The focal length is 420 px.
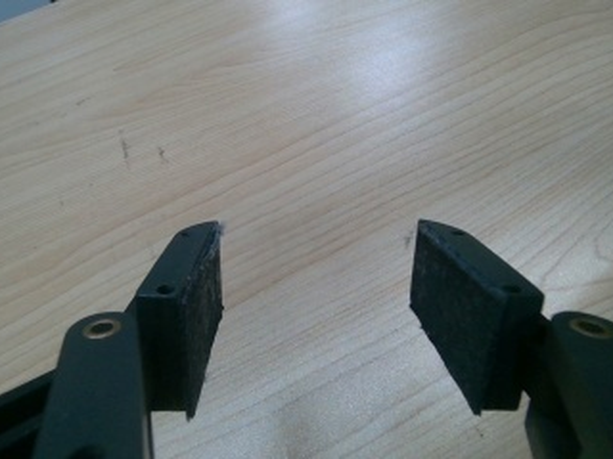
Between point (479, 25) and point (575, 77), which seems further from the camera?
point (479, 25)

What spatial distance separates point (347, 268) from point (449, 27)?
0.643ft

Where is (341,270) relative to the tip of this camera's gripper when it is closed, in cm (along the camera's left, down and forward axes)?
(-1.4, 1.1, 6.8)

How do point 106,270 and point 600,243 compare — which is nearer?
point 600,243

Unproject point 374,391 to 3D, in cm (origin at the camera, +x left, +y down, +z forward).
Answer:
(-2.4, 5.8, 15.1)

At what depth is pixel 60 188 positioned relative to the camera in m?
0.24

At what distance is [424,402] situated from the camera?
5.81 inches

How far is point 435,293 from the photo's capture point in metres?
0.09

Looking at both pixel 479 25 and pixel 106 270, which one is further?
pixel 479 25

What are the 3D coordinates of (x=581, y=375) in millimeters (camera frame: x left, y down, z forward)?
(-37, 20, 59)

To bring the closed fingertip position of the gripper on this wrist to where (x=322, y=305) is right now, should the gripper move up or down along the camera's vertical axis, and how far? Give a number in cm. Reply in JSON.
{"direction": "down", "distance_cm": 2.4}

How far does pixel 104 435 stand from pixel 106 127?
0.26m

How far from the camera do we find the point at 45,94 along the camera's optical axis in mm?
301

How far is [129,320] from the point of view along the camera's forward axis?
0.07 metres

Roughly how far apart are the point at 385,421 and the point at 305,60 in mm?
228

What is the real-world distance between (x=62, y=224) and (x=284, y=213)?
0.408ft

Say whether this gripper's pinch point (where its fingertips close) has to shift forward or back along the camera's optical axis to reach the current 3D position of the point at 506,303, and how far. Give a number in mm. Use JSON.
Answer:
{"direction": "back", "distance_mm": 42}

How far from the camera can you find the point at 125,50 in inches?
12.79

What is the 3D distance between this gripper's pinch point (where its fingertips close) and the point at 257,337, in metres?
0.07

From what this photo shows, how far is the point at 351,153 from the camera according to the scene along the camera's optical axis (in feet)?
0.73

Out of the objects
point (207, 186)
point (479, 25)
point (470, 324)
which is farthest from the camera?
point (479, 25)

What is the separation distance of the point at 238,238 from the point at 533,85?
182mm

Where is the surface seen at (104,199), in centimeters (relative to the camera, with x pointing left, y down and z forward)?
(11.4, -1.7, 22.7)

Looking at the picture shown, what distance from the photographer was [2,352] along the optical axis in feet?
0.58

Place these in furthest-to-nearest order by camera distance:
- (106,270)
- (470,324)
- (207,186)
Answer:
(207,186) > (106,270) > (470,324)

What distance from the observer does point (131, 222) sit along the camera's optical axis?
0.701 feet
